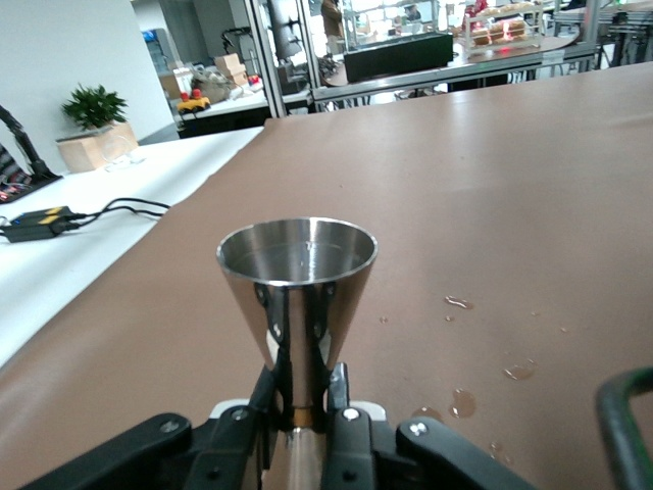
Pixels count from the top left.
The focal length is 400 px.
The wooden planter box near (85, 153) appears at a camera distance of 120.0 cm.
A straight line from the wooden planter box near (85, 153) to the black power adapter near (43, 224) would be 55.6 cm long.
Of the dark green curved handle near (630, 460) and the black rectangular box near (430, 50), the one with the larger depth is the black rectangular box.
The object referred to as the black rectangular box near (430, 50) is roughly 48.7 cm long.
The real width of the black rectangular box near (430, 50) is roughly 14.2 cm.
